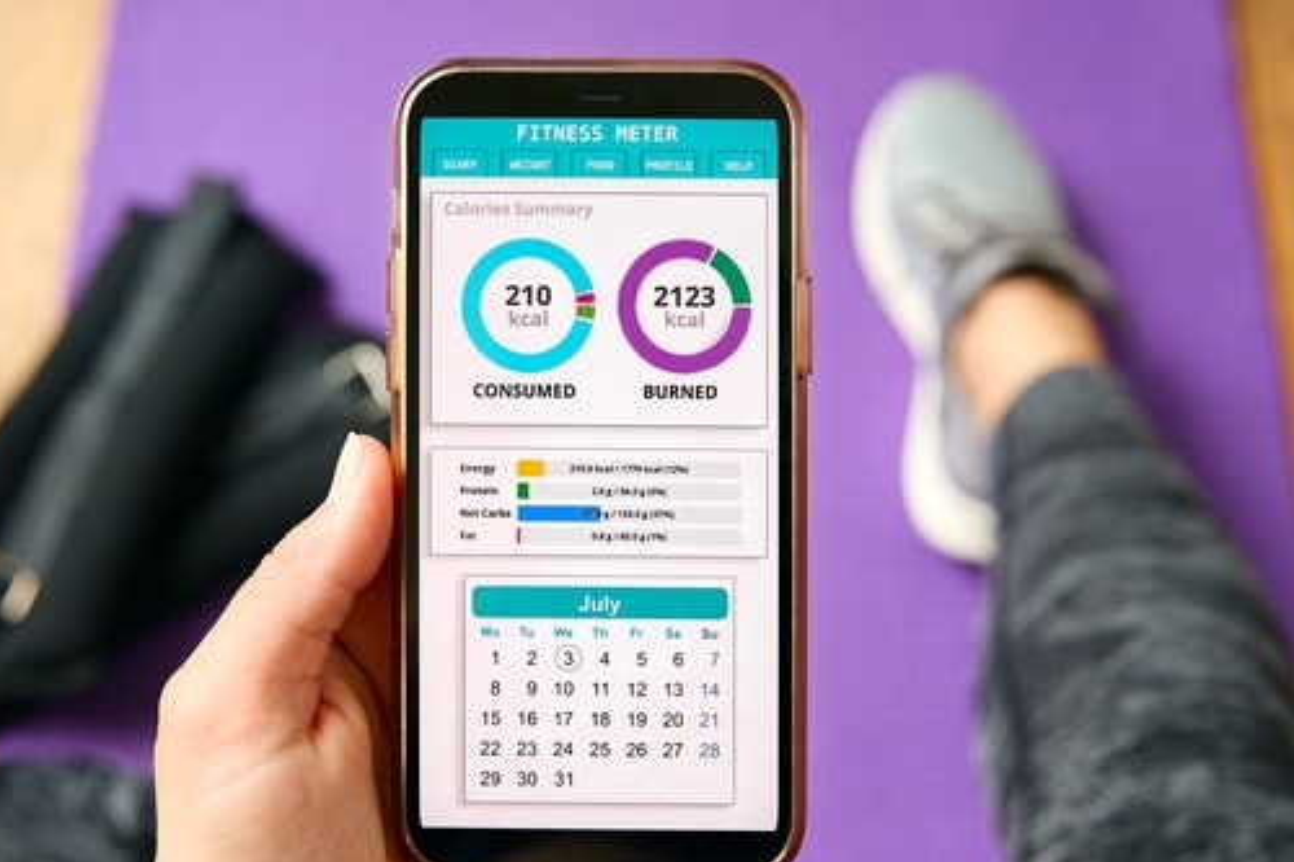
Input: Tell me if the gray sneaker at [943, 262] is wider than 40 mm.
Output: yes
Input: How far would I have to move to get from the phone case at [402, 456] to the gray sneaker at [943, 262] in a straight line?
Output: 351 mm
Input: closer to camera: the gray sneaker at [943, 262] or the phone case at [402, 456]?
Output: the phone case
